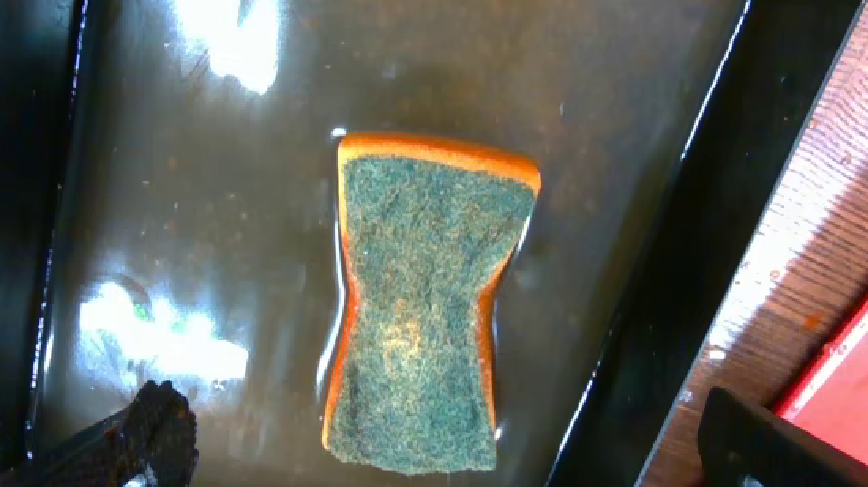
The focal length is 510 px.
**Question:** By how much, and which way, is the green-and-orange sponge near <420, 322> off to the side of the gripper, in mm? A rough figure will do.
**Answer:** Left by 7 mm.

**Question:** Distance from the jaw tips to the green-and-orange sponge near <420, 322> along the approach axis, in mm? A rough figure will do.
**Answer:** Approximately 43 mm.

